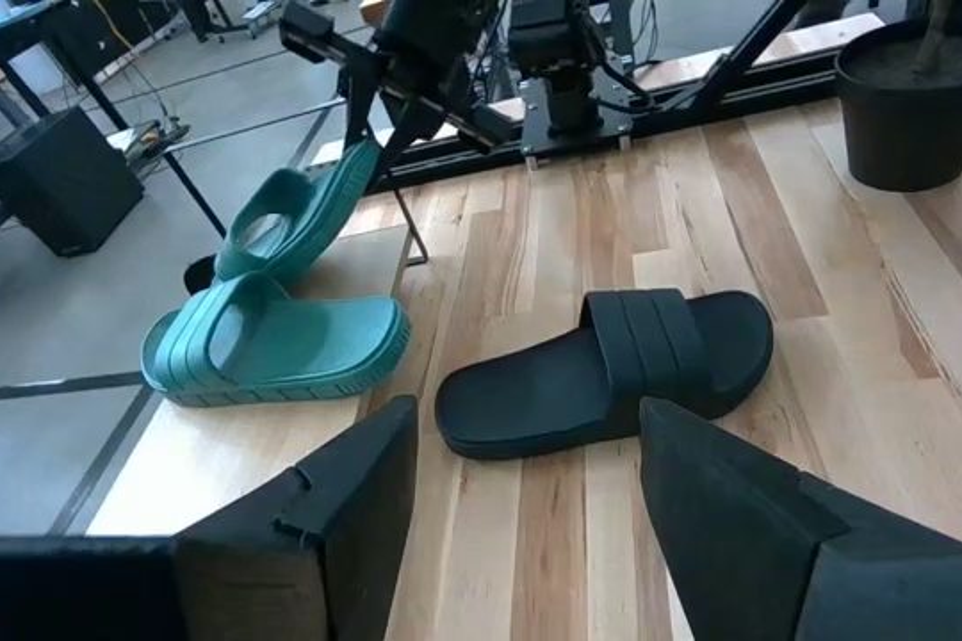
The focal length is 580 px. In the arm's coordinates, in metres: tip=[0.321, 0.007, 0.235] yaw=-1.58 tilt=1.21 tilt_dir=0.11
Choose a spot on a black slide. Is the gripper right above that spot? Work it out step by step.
Black slide: at (546, 399)
Going straight down, the gripper lands: below the image
Error right in the image ≈ -0.036 m
Error up in the image ≈ 0.199 m
Image right, in the arm's axes = (cos(yaw), sin(yaw)) = (cos(-1.58), sin(-1.58)) = (-0.009, -1.000)
Image up, in the arm's axes = (-sin(yaw), cos(yaw)) = (1.000, -0.009)
Move = error right × image right + error up × image up = -0.036 × (-0.009, -1.000) + 0.199 × (1.000, -0.009) = (0.199, 0.034) m
New position = tip + move = (0.321, 0.007) + (0.199, 0.034) = (0.520, 0.041) m
Length of the move = √(0.199² + 0.034²) = 0.202 m
Lined up (within 0.02 m)? 0.202 ≥ 0.02, so no
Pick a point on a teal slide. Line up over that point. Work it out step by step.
Teal slide: at (253, 346)
Going straight down, the gripper lands: below the image
Error right in the image ≈ -0.266 m
Error up in the image ≈ 0.275 m
Image right, in the arm's axes = (cos(yaw), sin(yaw)) = (cos(-1.58), sin(-1.58)) = (-0.009, -1.000)
Image up, in the arm's axes = (-sin(yaw), cos(yaw)) = (1.000, -0.009)
Move = error right × image right + error up × image up = -0.266 × (-0.009, -1.000) + 0.275 × (1.000, -0.009) = (0.277, 0.264) m
New position = tip + move = (0.321, 0.007) + (0.277, 0.264) = (0.598, 0.271) m
Length of the move = √(0.277² + 0.264²) = 0.383 m
Lined up to begin with (within 0.02 m)? 0.383 ≥ 0.02, so no
